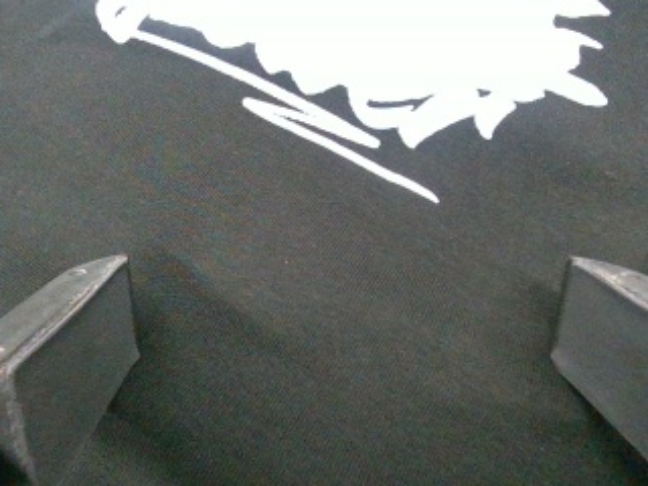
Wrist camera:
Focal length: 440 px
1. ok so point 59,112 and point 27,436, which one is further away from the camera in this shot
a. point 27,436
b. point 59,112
b.
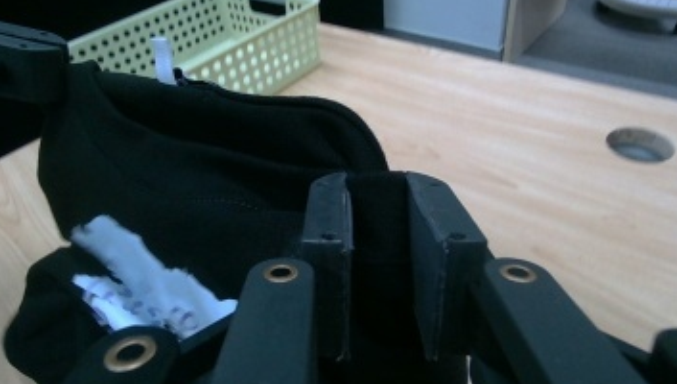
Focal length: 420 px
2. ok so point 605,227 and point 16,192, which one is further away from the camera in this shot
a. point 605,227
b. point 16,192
b.
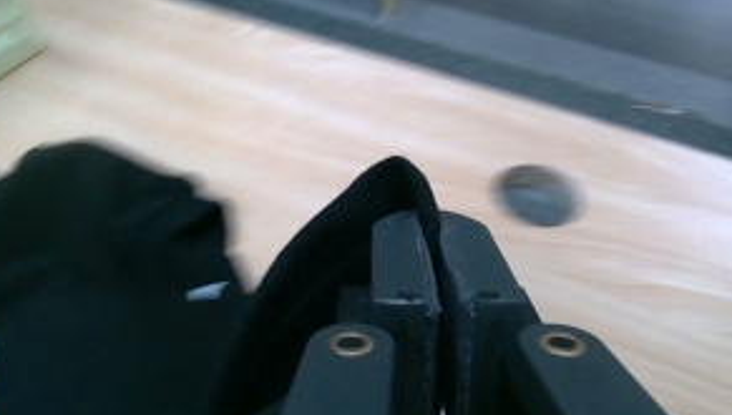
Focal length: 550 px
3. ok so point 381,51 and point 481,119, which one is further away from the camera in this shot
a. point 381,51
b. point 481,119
a.
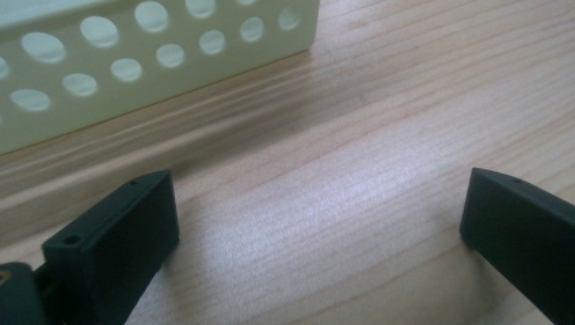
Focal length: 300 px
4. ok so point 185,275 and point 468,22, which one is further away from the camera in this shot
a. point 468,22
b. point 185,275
a.
